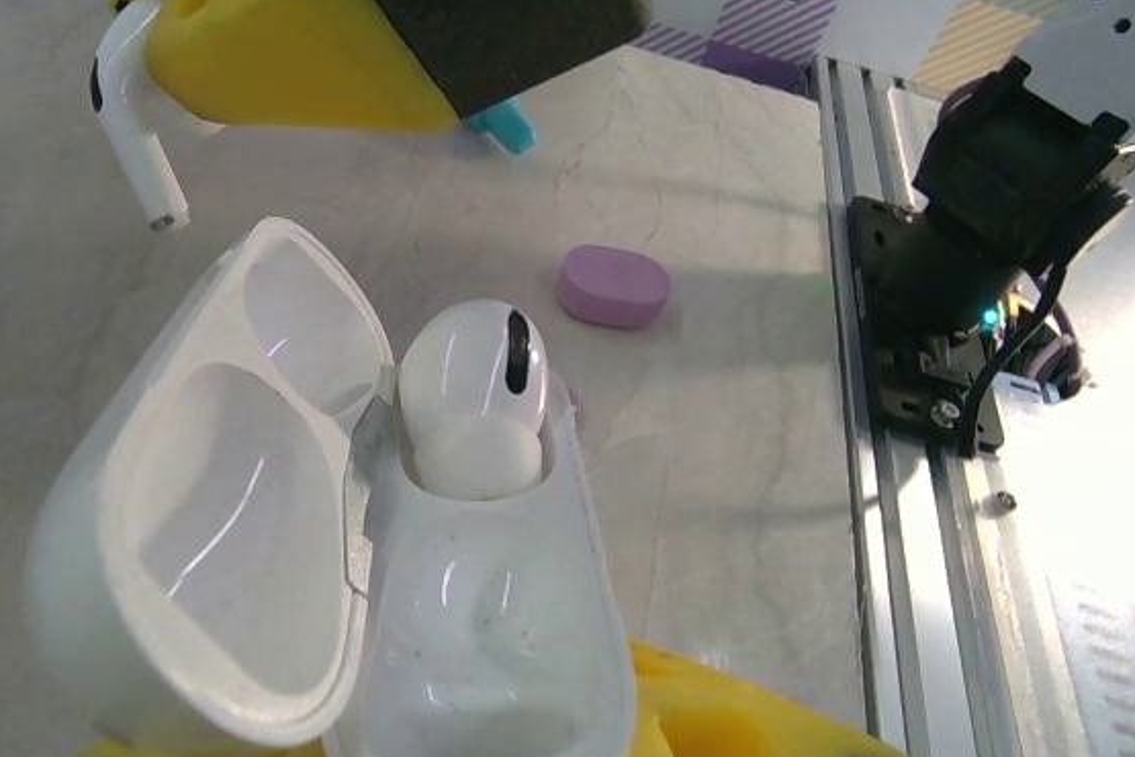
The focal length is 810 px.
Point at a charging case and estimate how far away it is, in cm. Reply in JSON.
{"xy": [252, 588], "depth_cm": 5.5}
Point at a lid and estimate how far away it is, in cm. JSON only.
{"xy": [197, 565], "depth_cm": 5.3}
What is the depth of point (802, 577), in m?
0.35
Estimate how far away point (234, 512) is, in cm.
5.8
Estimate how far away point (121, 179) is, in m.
0.44
